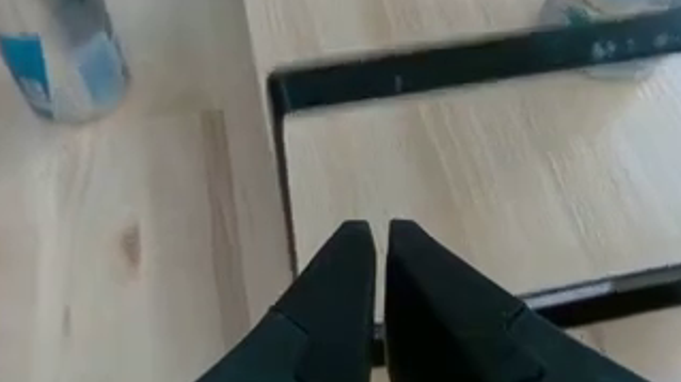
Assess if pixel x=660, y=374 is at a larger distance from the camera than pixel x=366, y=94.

Yes.

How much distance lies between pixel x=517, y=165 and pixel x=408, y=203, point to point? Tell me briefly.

Around 4.7 centimeters.

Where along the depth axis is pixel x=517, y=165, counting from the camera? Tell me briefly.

Roughly 27.7 centimeters from the viewpoint.

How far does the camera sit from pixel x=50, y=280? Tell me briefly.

Pixel x=50, y=280 sits about 29.8 centimeters away.

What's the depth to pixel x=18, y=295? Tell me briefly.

About 29.4 centimeters.

